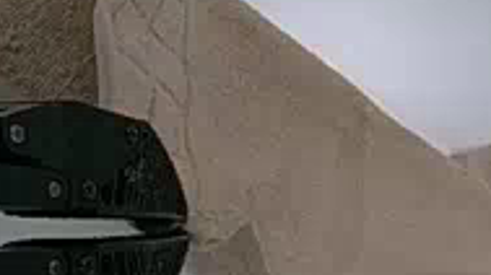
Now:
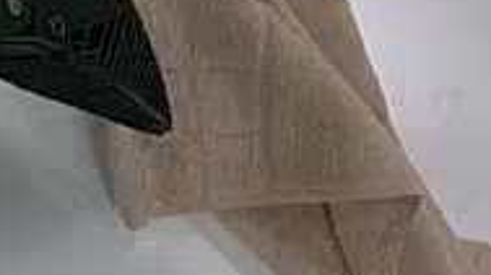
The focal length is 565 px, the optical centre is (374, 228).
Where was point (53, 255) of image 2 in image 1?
out of view
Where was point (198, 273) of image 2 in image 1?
out of view
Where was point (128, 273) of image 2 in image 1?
out of view
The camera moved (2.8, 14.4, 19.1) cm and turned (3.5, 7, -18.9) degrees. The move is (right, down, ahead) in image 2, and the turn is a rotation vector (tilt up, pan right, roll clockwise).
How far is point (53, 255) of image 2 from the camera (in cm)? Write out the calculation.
Same point in image 1: out of view, so can't triangulate
Depth by eye ≈ 21.3 cm
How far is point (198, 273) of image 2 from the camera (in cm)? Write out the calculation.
Same point in image 1: out of view, so can't triangulate
Depth by eye ≈ 26.5 cm
